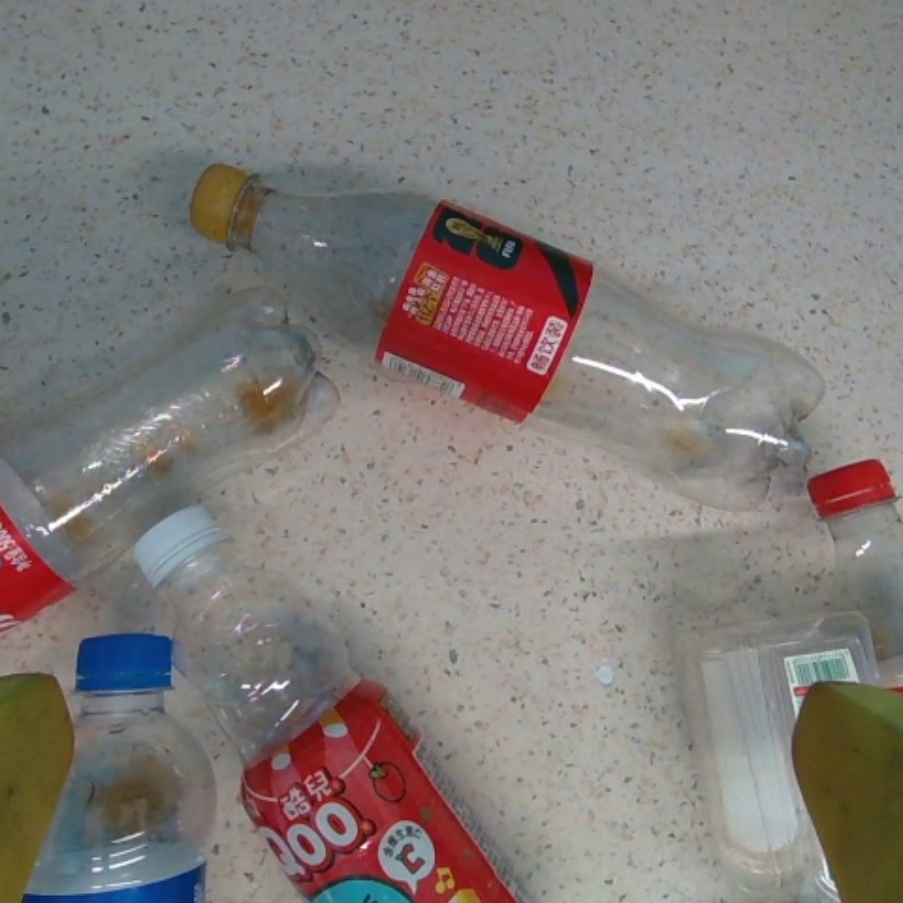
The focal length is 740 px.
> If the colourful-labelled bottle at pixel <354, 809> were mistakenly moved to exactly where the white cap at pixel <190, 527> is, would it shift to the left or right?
Left.
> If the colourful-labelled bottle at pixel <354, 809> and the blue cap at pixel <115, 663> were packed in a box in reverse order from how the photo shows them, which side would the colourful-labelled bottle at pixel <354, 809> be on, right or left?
Left.
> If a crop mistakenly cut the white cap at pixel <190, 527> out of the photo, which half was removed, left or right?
Left.
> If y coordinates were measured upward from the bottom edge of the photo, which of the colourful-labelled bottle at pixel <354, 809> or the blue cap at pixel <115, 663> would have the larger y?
The blue cap.
